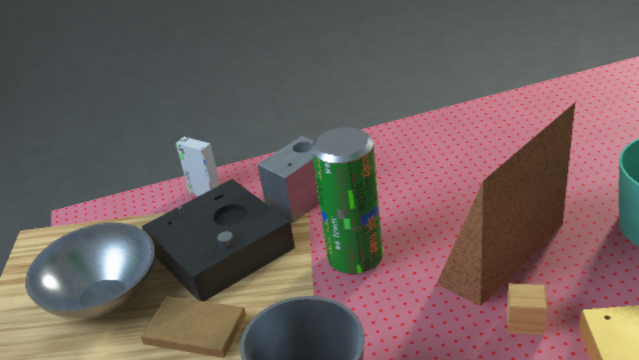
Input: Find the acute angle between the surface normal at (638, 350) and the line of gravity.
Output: Approximately 0 deg
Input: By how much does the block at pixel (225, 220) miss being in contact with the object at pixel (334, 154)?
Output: Approximately 36mm
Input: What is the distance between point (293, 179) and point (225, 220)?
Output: Approximately 80mm
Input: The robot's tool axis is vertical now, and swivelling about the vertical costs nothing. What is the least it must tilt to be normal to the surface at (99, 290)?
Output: Approximately 1 deg
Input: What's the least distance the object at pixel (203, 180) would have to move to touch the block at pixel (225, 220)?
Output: Approximately 24mm
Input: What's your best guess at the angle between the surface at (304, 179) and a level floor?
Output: Approximately 90 deg
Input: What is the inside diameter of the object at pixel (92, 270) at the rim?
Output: Approximately 117mm
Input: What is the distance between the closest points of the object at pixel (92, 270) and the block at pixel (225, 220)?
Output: Approximately 7mm
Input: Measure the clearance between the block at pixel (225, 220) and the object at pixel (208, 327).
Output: Approximately 6mm
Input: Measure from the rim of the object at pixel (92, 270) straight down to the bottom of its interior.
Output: Approximately 41mm
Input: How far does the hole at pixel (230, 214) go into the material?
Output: Approximately 8mm
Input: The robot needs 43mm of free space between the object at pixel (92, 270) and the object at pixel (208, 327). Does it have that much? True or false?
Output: False
